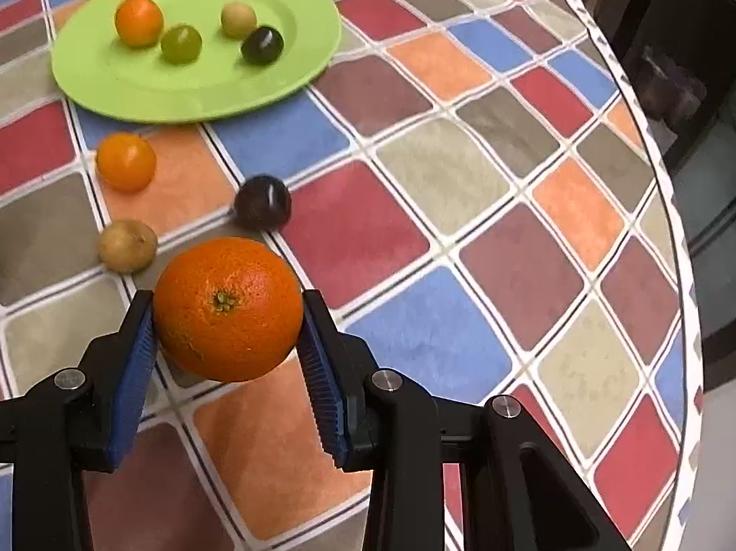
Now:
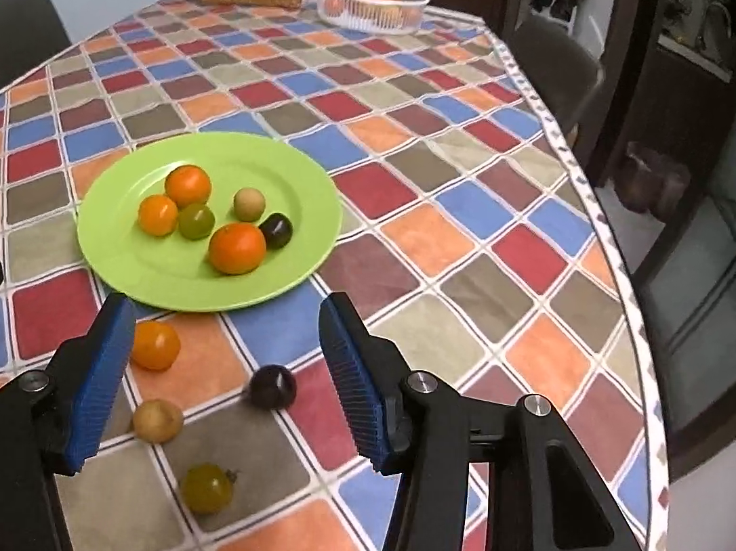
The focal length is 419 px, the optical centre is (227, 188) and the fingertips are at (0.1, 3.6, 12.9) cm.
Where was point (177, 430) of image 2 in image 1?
[150, 256]
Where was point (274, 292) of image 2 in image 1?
[264, 99]
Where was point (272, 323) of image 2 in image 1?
[263, 136]
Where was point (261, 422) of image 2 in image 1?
[249, 246]
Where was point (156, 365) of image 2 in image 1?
[129, 185]
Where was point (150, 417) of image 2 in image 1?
[115, 238]
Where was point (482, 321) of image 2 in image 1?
[504, 152]
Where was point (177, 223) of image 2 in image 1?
[159, 42]
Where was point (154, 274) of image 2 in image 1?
[132, 91]
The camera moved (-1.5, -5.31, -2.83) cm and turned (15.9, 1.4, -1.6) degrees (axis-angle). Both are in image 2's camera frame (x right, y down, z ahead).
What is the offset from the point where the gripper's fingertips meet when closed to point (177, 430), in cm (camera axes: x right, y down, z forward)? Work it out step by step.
In image 1: (150, 256)
Lens distortion: too large to triangulate
Depth by eye ≈ 20.5 cm
Right of the camera ≈ -2.8 cm
Down from the camera ≈ 13.5 cm
Offset = (right, down, depth) − fingertips = (-2.8, 13.5, 20.5) − (0.1, 3.6, 12.9) = (-2.9, 9.9, 7.6) cm
Between the fingers? no
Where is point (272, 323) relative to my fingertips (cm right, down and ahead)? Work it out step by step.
In image 1: (263, 136)
Lens distortion: too large to triangulate
Depth by eye ≈ 27.5 cm
Right of the camera ≈ 3.1 cm
Down from the camera ≈ 9.2 cm
Offset = (right, down, depth) − fingertips = (3.1, 9.2, 27.5) − (0.1, 3.6, 12.9) = (3.0, 5.6, 14.6) cm
Between the fingers? no
